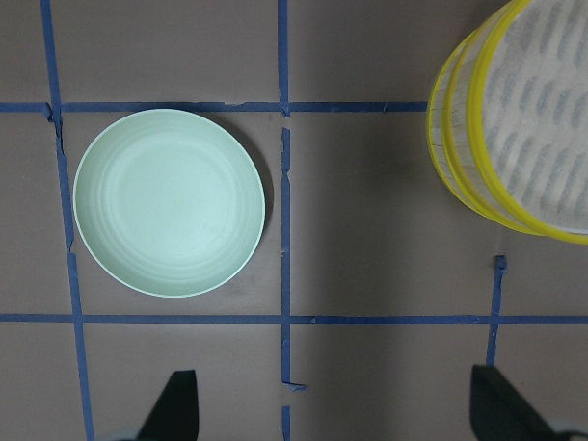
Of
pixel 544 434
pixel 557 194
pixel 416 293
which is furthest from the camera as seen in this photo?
pixel 416 293

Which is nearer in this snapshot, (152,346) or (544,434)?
(544,434)

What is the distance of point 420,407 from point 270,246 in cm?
27.1

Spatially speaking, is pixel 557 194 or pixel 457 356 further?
pixel 457 356

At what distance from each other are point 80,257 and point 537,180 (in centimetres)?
47.9

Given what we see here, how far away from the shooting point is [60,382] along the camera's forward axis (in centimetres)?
54.3

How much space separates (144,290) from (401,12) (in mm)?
400

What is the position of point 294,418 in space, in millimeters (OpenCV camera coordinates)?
(1, 243, 548)

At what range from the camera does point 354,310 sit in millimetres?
518

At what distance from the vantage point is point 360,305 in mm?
516

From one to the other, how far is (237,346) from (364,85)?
0.329 metres

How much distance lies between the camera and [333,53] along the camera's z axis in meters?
0.460

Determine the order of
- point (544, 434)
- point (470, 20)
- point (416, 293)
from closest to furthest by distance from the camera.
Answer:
1. point (544, 434)
2. point (470, 20)
3. point (416, 293)

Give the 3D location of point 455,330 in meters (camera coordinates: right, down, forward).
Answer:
(0.189, 0.129, 0.520)

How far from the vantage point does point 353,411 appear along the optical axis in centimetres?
54.4

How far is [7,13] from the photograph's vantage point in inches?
18.01

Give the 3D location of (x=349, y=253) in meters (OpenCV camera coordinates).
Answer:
(0.063, 0.038, 0.504)

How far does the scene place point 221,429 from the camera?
1.813 feet

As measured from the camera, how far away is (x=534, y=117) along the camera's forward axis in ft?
1.247

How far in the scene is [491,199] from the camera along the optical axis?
37.5cm

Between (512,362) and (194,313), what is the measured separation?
381 millimetres

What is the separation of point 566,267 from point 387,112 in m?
0.272
